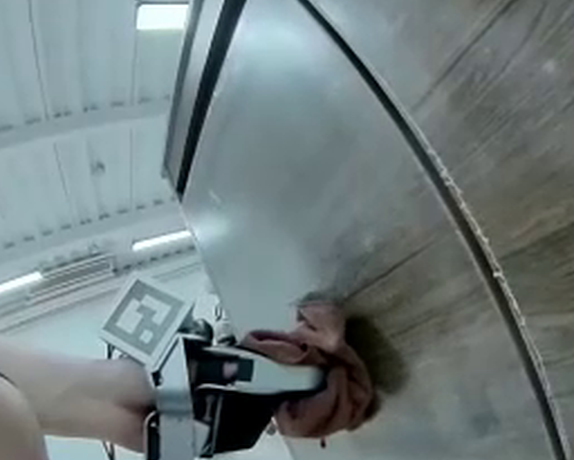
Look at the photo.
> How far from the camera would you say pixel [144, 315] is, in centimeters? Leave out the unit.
25.2
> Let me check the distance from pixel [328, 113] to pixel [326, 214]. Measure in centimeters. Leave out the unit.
7.7
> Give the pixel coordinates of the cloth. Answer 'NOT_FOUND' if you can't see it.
[335, 369]
